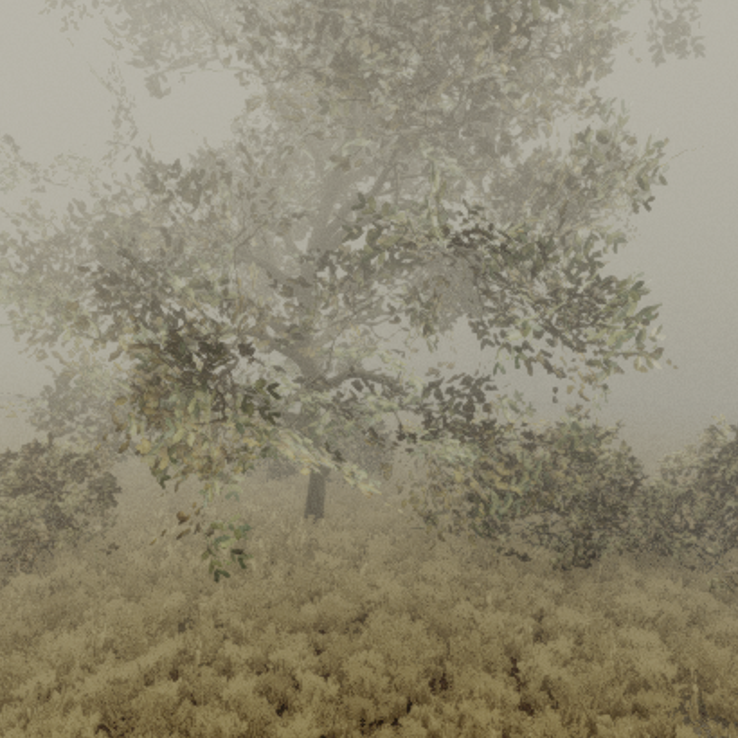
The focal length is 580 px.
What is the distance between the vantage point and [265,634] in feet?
27.4

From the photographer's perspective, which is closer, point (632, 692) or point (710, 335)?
point (632, 692)

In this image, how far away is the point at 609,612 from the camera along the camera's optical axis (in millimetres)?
10726

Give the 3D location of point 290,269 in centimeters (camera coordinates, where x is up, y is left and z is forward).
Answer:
(304, 247, 1793)

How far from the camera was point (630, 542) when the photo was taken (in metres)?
12.4

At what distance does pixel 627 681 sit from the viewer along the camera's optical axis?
25.1 ft

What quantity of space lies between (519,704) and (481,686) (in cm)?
81

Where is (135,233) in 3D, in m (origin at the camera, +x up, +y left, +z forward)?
(3.27, 5.71, 14.01)

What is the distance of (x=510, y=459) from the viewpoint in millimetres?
11714

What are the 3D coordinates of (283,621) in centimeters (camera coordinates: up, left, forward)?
(-401, 136, 885)

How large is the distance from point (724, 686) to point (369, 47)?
9.57 meters

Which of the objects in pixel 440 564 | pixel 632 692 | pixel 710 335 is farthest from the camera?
pixel 710 335

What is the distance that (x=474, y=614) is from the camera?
983cm

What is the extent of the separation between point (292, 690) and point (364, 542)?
21.3 feet

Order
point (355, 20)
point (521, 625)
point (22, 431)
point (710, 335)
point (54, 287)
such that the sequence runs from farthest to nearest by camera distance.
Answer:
1. point (710, 335)
2. point (22, 431)
3. point (54, 287)
4. point (521, 625)
5. point (355, 20)

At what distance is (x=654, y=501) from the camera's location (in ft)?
42.0

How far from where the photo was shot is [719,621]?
9.63 meters

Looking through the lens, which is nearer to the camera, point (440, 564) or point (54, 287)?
point (440, 564)

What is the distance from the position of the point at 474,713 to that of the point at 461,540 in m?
6.61

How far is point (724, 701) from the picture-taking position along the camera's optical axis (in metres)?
8.16

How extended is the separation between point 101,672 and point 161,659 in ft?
2.81
